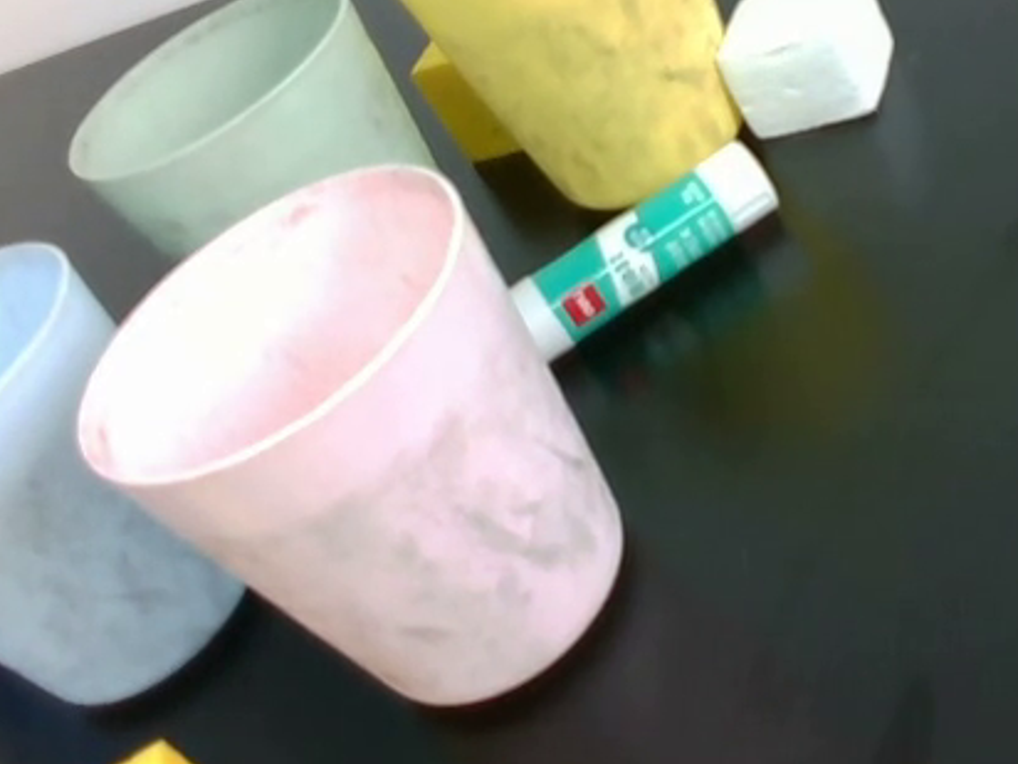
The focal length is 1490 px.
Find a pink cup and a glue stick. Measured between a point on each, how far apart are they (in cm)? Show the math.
Pink cup: at (312, 483), depth ≈ 23.9 cm
Glue stick: at (668, 231), depth ≈ 35.1 cm
Offset in the image plane ≈ 7.1 cm
Depth offset = 35.1 − 23.9 = 11.2 cm
Total distance = √(offset in the image plane² + depth offset²) = √(7.1² + 11.2²) = 13.3 cm
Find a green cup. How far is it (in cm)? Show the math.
Location: (268, 100)
Edge pixels: (77, 175), (384, 64)
Size in the image = √((384 − 77)² + (175 − 64)²) = 326 px
Actual size ≈ 7.7 cm
Distance = focal length × actual size / size in the image = 1490 × 7.7 / 326 = 35.2 cm
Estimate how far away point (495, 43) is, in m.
0.352
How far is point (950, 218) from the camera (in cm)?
33.2
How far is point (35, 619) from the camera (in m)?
0.304
